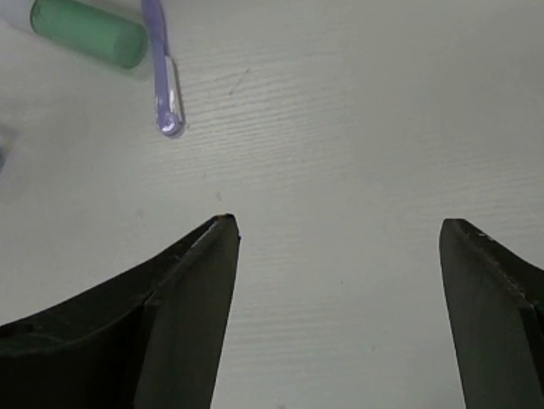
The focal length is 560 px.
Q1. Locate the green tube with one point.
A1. <71, 23>

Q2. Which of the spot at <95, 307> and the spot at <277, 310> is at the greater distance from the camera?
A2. the spot at <277, 310>

